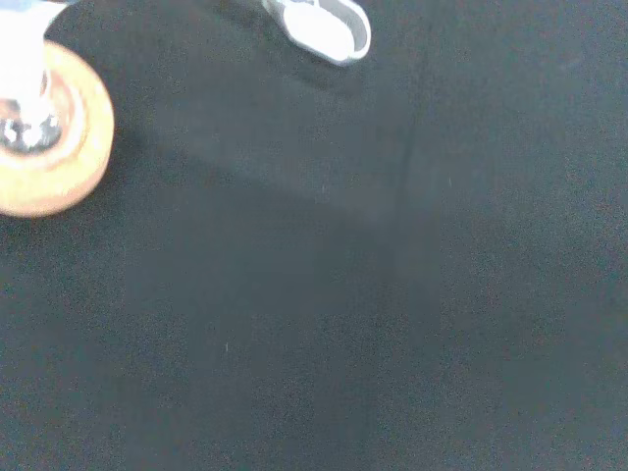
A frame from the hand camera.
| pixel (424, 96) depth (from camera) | 15.9 inches |
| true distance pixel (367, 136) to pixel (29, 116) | 7.8 inches |
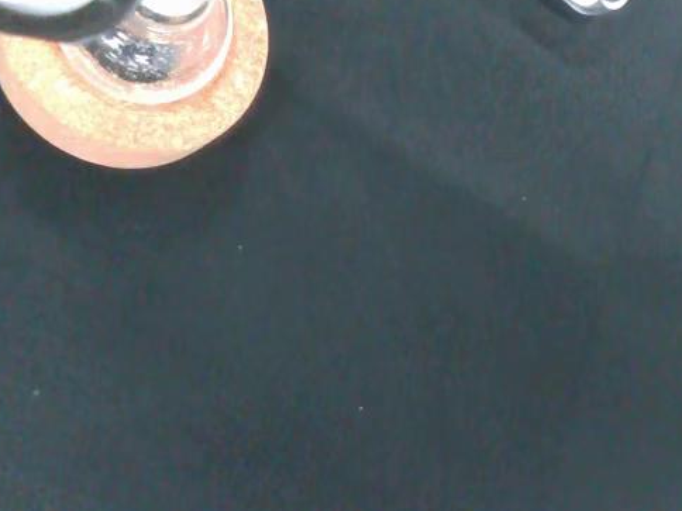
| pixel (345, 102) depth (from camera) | 12.2 inches |
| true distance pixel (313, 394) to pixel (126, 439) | 2.5 inches |
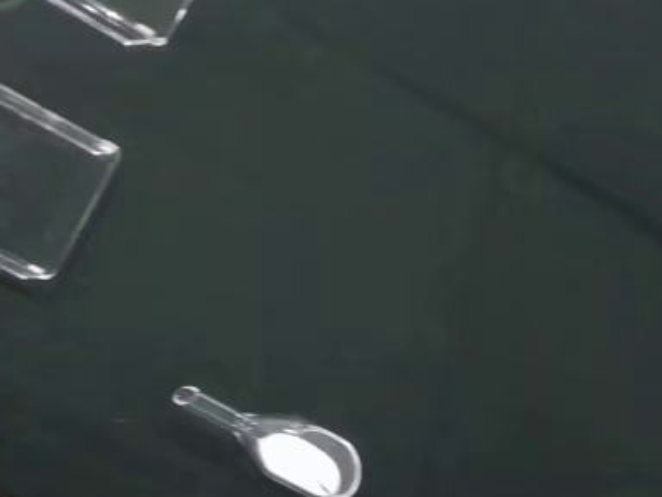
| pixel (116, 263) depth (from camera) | 22.1 inches |
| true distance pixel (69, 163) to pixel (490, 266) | 10.5 inches |
